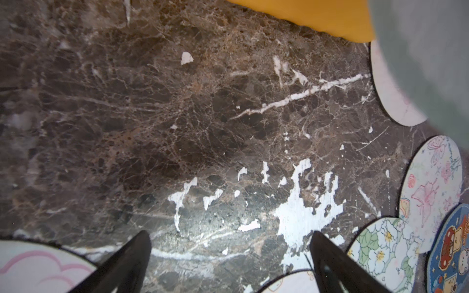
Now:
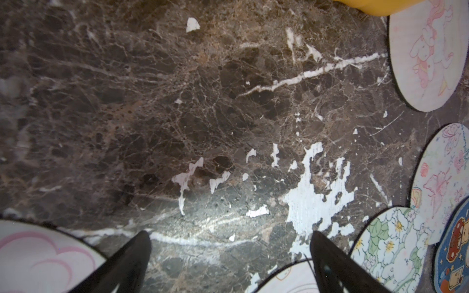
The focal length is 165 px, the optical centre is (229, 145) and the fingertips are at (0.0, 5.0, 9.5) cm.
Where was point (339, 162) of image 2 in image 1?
[327, 176]
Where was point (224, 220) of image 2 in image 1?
[218, 235]
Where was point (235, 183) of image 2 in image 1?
[228, 199]
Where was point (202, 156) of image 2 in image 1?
[196, 176]
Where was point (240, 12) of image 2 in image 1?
[230, 44]
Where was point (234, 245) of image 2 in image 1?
[227, 258]
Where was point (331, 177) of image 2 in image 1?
[320, 191]
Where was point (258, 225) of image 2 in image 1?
[250, 239]
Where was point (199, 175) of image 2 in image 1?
[194, 193]
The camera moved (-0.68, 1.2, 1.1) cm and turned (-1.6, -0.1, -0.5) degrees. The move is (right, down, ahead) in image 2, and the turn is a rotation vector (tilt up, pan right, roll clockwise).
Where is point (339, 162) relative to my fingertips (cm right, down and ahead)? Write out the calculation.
In image 1: (327, 176)
Lens distortion: small
Corrected for the turn = (327, 176) rotated by (1.6, 0.1, 0.5) degrees = (327, 172)
Parallax in x = 327 - 339 = -12 px
Pixels from centre = 327 - 229 = 98 px
Depth = (focal length × move right - pixels from centre × move ahead) / parallax = (165 × (-0.68) - 98 × 1.1) / (-12) = (-112.2 - 107.8) / (-12) = -220 / (-12) = 18.3 cm
Right of the camera ≈ 12.2 cm
Down from the camera ≈ 1.7 cm
Offset = (right, down, depth) - fingertips = (12.2, 1.7, 18.3) - (0.0, 5.0, 9.5) = (12.2, -3.3, 8.8) cm
Is that point where the fingertips would close? no
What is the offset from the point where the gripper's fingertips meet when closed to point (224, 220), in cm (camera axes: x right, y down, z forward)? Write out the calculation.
In image 1: (218, 235)
Lens distortion: small
Corrected for the turn = (218, 235) rotated by (1.6, 0.1, 0.5) degrees = (218, 229)
Parallax in y = 229 - 220 = 9 px, too small to triangulate
Depth ≈ 14.0 cm
Right of the camera ≈ -0.4 cm
Down from the camera ≈ 6.0 cm
Offset = (right, down, depth) - fingertips = (-0.4, 6.0, 14.0) - (0.0, 5.0, 9.5) = (-0.4, 1.0, 4.5) cm
Is that point where the fingertips would close? no
